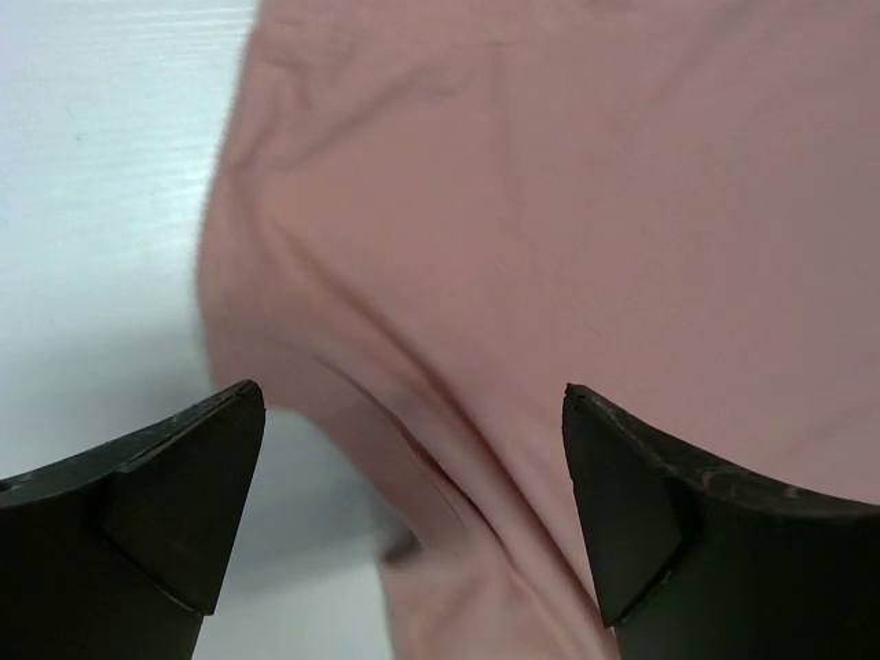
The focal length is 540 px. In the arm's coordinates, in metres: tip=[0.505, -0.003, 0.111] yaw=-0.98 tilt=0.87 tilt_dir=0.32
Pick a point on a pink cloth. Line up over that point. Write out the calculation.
Pink cloth: pixel (481, 205)
Going straight down, the gripper lands at: (357, 363)
Gap right in the image ≈ 0.056 m
Gap up in the image ≈ 0.069 m
Image right, in the arm's axes = (cos(yaw), sin(yaw)) = (cos(-0.98), sin(-0.98)) = (0.557, -0.830)
Image up, in the arm's axes = (-sin(yaw), cos(yaw)) = (0.830, 0.557)
Move = gap right * image right + gap up * image up = 0.056 * (0.557, -0.830) + 0.069 * (0.830, 0.557) = (0.088, -0.008) m
New position = tip + move = (0.505, -0.003) + (0.088, -0.008) = (0.593, -0.011) m
Distance to move = sqrt(0.088^2 + (-0.008)^2) = 0.088 m
Already lined up (within 0.02 m)? 0.088 >= 0.02, so no
